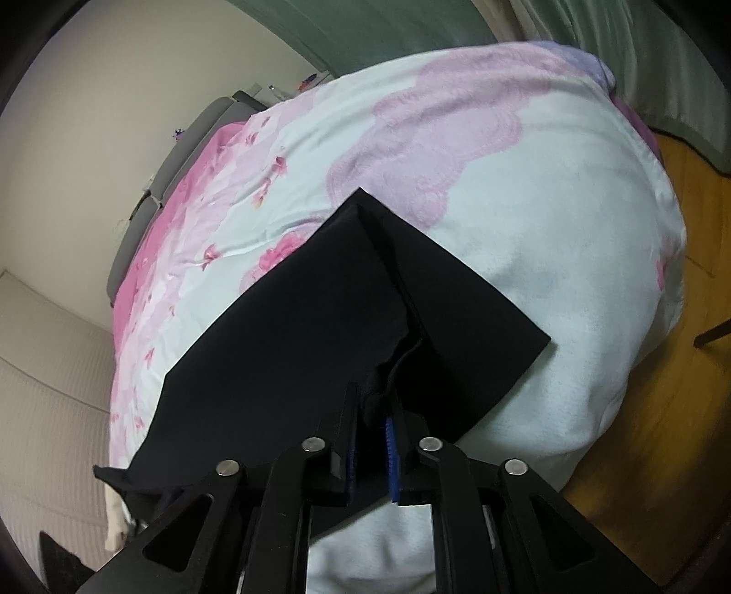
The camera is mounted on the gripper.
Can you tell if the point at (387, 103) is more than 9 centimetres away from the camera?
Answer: yes
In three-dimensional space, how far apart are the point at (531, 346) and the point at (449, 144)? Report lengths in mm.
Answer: 148 millimetres
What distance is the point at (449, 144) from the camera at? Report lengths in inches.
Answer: 6.7 inches
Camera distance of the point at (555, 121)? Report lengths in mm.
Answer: 130 millimetres
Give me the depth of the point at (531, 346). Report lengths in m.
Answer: 0.123 metres
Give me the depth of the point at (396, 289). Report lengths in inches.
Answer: 6.4 inches
